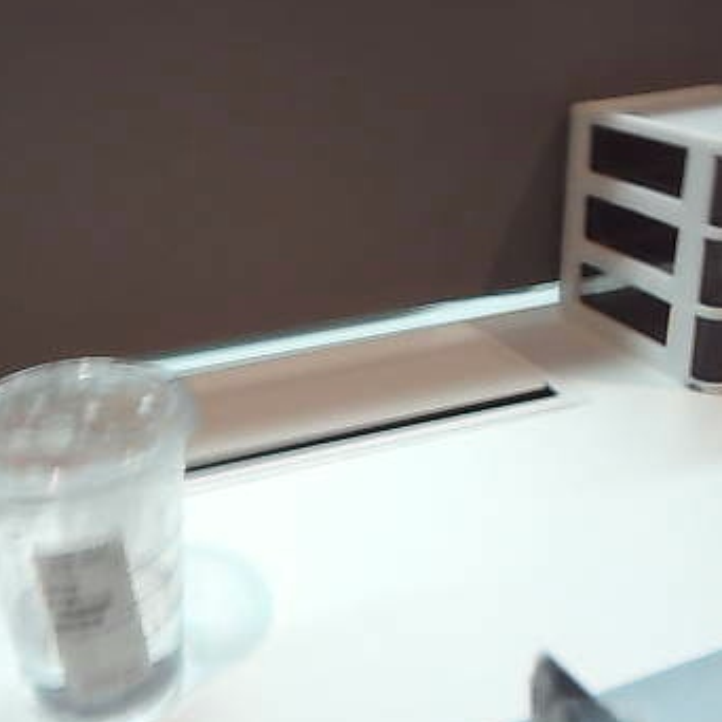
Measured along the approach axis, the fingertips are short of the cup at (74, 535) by 7.4 inches.
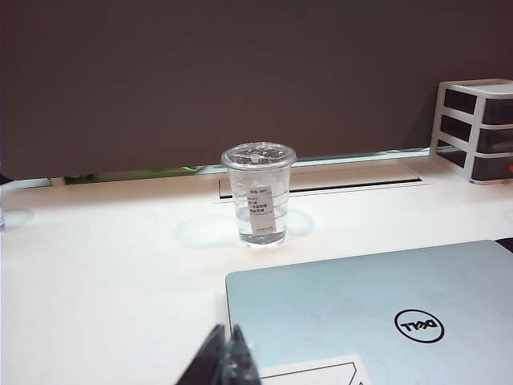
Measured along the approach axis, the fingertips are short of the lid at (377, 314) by 6.7 inches.
